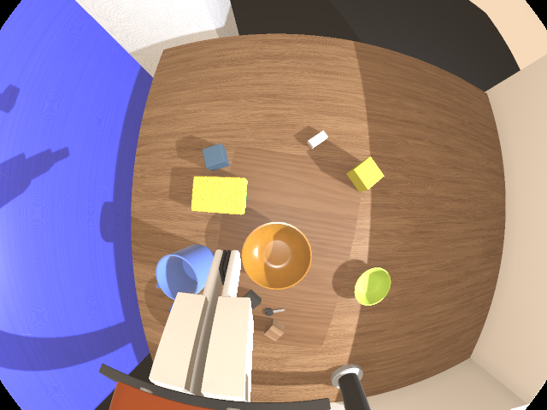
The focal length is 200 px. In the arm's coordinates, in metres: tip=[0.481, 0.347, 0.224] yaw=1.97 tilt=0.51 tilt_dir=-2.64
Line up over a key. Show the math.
Key: pixel (271, 311)
Going straight down, the gripper lands at: (261, 227)
Offset right in the image ≈ 0.016 m
Offset up in the image ≈ -0.193 m
Image right, in the arm's axes = (cos(yaw), sin(yaw)) = (cos(1.97), sin(1.97)) = (-0.389, 0.921)
Image up, in the arm's axes = (-sin(yaw), cos(yaw)) = (-0.921, -0.389)
Move = offset right × image right + offset up × image up = 0.016 × (-0.389, 0.921) + (-0.193) × (-0.921, -0.389) = (0.172, 0.090) m
New position = tip + move = (0.481, 0.347) + (0.172, 0.090) = (0.653, 0.437) m
Distance to move = √(0.172² + 0.090²) = 0.194 m
Already lined up (within 0.02 m)? 0.194 ≥ 0.02, so no
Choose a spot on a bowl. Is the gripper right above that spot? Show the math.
Bowl: pixel (276, 255)
Going straight down, the gripper lands at: (261, 227)
Offset right in the image ≈ 0.027 m
Offset up in the image ≈ -0.061 m
Image right, in the arm's axes = (cos(yaw), sin(yaw)) = (cos(1.97), sin(1.97)) = (-0.389, 0.921)
Image up, in the arm's axes = (-sin(yaw), cos(yaw)) = (-0.921, -0.389)
Move = offset right × image right + offset up × image up = 0.027 × (-0.389, 0.921) + (-0.061) × (-0.921, -0.389) = (0.046, 0.049) m
New position = tip + move = (0.481, 0.347) + (0.046, 0.049) = (0.527, 0.396) m
Distance to move = √(0.046² + 0.049²) = 0.067 m
Lined up (within 0.02 m)? 0.067 ≥ 0.02, so no
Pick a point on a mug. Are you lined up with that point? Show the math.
Mug: pixel (182, 273)
Going straight down, the gripper lands at: (261, 227)
Offset right in the image ≈ -0.179 m
Offset up in the image ≈ -0.109 m
Image right, in the arm's axes = (cos(yaw), sin(yaw)) = (cos(1.97), sin(1.97)) = (-0.389, 0.921)
Image up, in the arm's axes = (-sin(yaw), cos(yaw)) = (-0.921, -0.389)
Move = offset right × image right + offset up × image up = -0.179 × (-0.389, 0.921) + (-0.109) × (-0.921, -0.389) = (0.170, -0.122) m
New position = tip + move = (0.481, 0.347) + (0.170, -0.122) = (0.651, 0.225) m
Distance to move = √(0.170² + (-0.122)²) = 0.209 m
Lined up (within 0.02 m)? 0.209 ≥ 0.02, so no
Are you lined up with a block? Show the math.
Block: pixel (254, 299)
Going straight down, the gripper lands at: (261, 227)
Offset right in the image ≈ -0.018 m
Offset up in the image ≈ -0.154 m
Image right, in the arm's axes = (cos(yaw), sin(yaw)) = (cos(1.97), sin(1.97)) = (-0.389, 0.921)
Image up, in the arm's axes = (-sin(yaw), cos(yaw)) = (-0.921, -0.389)
Move = offset right × image right + offset up × image up = -0.018 × (-0.389, 0.921) + (-0.154) × (-0.921, -0.389) = (0.149, 0.043) m
New position = tip + move = (0.481, 0.347) + (0.149, 0.043) = (0.630, 0.390) m
Distance to move = √(0.149² + 0.043²) = 0.155 m
Lined up (within 0.02 m)? 0.155 ≥ 0.02, so no
